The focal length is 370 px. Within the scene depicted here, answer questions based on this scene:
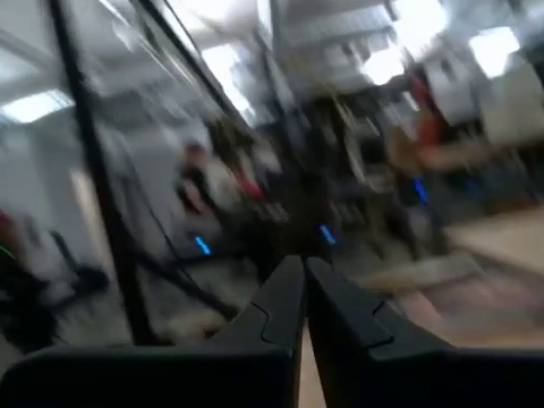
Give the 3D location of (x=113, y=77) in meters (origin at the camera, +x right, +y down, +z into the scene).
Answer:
(-1.513, -1.209, 3.508)

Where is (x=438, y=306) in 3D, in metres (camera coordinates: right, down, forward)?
(0.273, 0.169, 0.604)

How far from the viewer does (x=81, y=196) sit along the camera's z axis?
343.2cm

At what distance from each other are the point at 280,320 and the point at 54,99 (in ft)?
13.345

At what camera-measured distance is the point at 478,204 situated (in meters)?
2.440

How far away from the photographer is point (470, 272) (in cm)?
71.6

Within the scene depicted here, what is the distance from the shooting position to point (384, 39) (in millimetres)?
3770

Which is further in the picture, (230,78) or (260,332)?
(230,78)

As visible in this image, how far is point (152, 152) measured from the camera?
371.8 centimetres

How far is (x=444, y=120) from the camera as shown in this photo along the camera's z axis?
2.529 metres

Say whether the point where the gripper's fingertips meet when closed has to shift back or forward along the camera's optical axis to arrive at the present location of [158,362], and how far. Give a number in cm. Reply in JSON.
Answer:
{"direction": "back", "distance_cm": 7.4}

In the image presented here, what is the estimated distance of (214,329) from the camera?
0.738 meters

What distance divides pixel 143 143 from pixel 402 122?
2.520m

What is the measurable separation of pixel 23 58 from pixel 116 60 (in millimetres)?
750

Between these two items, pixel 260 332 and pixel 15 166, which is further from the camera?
pixel 15 166

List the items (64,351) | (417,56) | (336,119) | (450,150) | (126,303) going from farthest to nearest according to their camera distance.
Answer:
(417,56)
(450,150)
(336,119)
(126,303)
(64,351)

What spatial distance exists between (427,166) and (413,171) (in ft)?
0.434

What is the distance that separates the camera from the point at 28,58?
10.282 ft

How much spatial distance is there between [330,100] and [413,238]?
1691 mm

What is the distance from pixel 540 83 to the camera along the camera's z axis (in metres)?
2.241

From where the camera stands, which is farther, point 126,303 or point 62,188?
point 62,188

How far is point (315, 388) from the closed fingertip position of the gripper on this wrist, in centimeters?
46.2

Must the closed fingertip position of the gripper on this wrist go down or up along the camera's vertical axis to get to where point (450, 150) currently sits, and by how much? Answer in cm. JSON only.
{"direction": "up", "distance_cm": 37.5}

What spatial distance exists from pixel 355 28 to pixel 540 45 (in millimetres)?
1714

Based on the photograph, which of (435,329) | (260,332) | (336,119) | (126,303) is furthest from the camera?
(336,119)

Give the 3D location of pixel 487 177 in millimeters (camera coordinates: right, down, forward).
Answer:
(1476, -182, 2515)

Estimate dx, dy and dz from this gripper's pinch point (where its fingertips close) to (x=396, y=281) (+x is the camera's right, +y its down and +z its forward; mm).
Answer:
(255, 147, 676)
